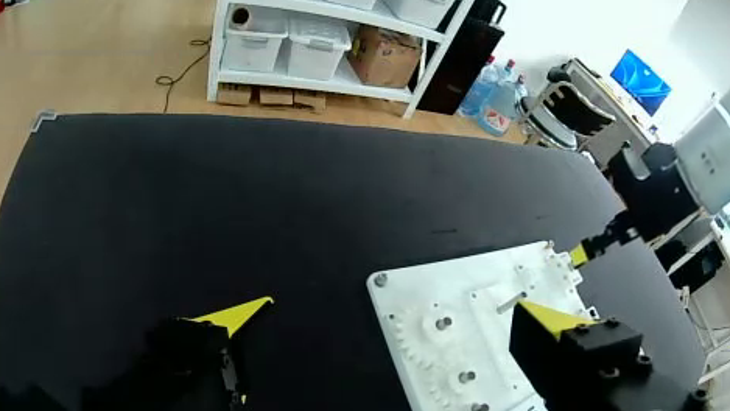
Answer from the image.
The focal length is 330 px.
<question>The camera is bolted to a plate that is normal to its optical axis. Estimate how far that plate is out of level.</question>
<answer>Roughly 44°.</answer>
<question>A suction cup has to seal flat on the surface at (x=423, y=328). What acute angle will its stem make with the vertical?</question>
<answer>Roughly 9°.</answer>
